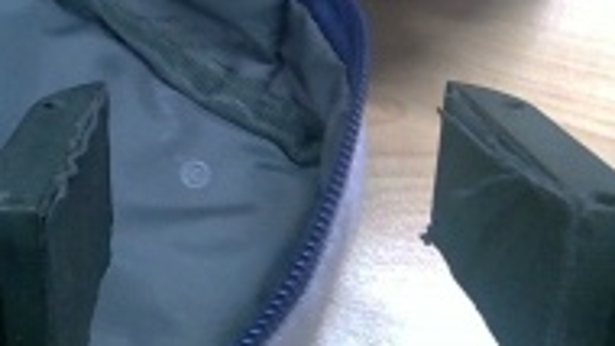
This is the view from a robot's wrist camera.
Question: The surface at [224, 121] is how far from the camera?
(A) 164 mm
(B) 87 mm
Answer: (A)

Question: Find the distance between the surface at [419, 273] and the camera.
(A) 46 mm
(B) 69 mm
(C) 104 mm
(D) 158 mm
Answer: (D)

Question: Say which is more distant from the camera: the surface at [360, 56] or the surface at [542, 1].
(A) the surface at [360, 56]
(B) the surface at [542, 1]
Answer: (B)

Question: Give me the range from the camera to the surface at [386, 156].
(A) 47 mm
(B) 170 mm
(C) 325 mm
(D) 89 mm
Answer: (B)

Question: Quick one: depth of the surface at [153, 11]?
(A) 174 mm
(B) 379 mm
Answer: (A)

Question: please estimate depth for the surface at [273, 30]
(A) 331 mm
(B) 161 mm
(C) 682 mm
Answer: (B)

